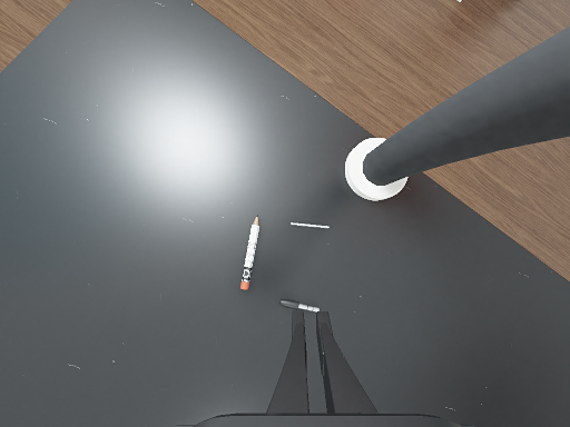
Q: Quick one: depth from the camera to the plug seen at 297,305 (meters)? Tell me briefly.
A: Maybe 0.368 m.
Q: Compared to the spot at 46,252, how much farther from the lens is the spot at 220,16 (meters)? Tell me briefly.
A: 0.974 m, approximately.
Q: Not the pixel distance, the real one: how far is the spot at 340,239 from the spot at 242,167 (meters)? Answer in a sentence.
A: The distance is about 0.174 m.
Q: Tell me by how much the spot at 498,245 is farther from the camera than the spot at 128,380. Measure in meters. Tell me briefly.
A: by 0.072 m
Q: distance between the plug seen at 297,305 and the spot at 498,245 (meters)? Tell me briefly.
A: About 0.322 m, straight-line.
